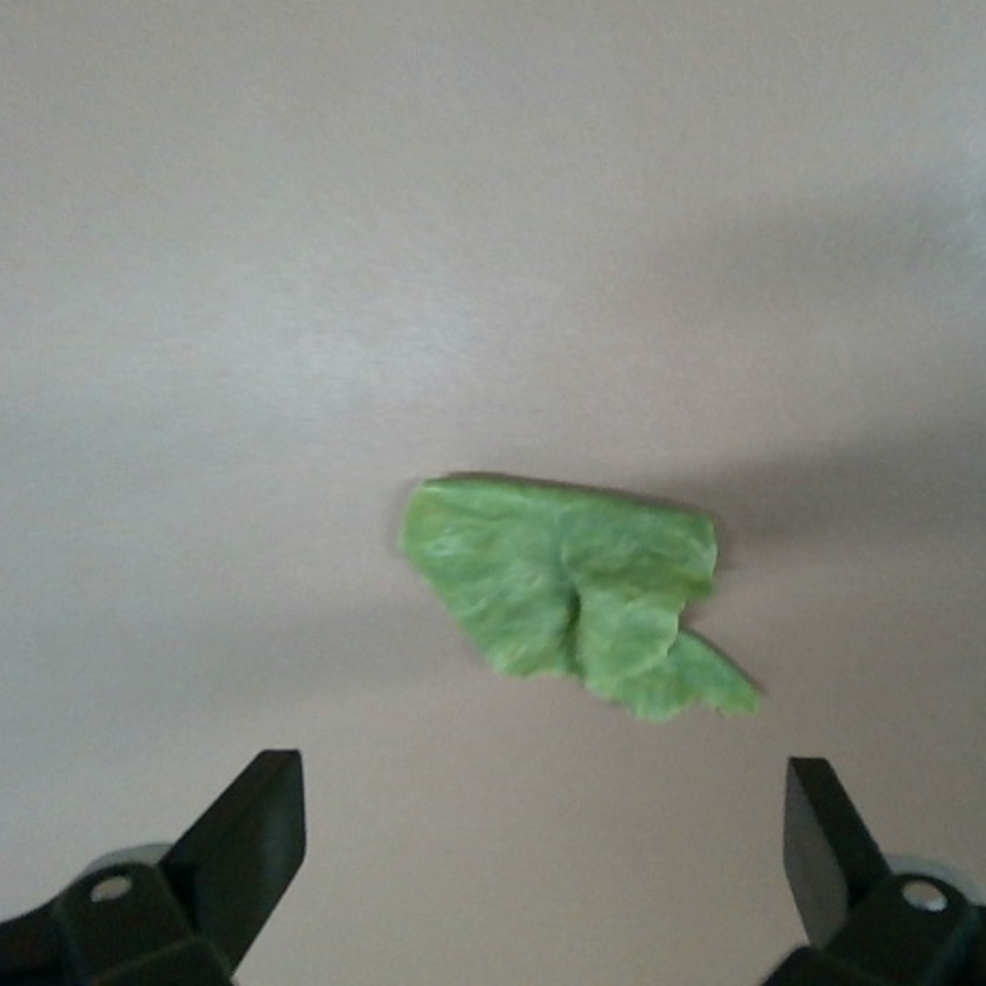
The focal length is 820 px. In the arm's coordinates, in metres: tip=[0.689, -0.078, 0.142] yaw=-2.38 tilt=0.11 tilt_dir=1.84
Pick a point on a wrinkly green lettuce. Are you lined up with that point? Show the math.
Wrinkly green lettuce: at (571, 596)
Going straight down, the gripper lands at: (588, 592)
Offset right in the image ≈ -0.008 m
Offset up in the image ≈ -0.005 m
Image right, in the arm's axes = (cos(yaw), sin(yaw)) = (cos(-2.38), sin(-2.38)) = (-0.724, -0.690)
Image up, in the arm's axes = (-sin(yaw), cos(yaw)) = (0.690, -0.724)
Move = offset right * image right + offset up * image up = -0.008 * (-0.724, -0.690) + (-0.005) * (0.690, -0.724) = (0.002, 0.009) m
New position = tip + move = (0.689, -0.078) + (0.002, 0.009) = (0.691, -0.069) m
Distance to move = sqrt(0.002^2 + 0.009^2) = 0.009 m
Lined up (within 0.02 m)? 0.009 < 0.02, so yes
